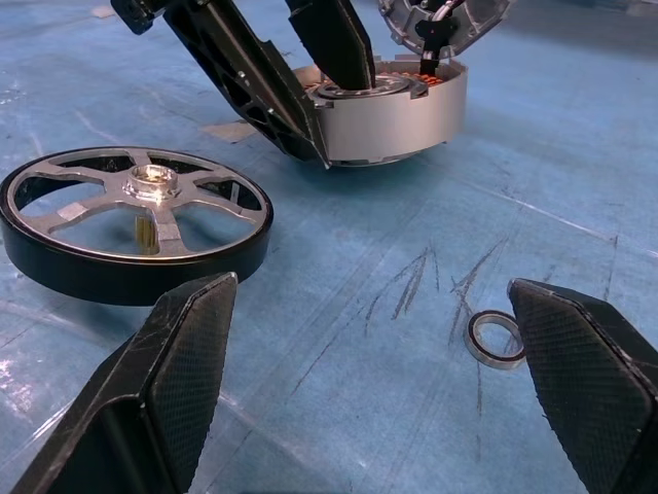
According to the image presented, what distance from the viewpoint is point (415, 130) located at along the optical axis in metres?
0.167

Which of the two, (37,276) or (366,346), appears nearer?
(37,276)

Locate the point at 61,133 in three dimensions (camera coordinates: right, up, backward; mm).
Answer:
(-144, 63, -221)

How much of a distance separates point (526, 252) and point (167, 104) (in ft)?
0.720

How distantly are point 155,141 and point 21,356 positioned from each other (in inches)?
5.13

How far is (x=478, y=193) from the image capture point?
0.193 metres

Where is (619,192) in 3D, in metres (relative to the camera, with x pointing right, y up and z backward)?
(0.142, 0.027, -0.193)

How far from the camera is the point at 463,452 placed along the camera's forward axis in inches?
4.26

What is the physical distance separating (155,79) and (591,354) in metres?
0.299

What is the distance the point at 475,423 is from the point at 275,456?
0.056 metres

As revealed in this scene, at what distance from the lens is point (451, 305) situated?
0.144 m

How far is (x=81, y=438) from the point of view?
0.052 m

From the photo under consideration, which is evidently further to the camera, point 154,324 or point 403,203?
point 403,203

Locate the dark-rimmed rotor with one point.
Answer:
(135,220)

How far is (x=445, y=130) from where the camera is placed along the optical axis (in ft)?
0.571

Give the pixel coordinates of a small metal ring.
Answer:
(492,341)

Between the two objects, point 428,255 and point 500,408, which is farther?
point 428,255

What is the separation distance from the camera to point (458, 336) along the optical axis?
0.135m

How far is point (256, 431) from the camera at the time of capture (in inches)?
4.37
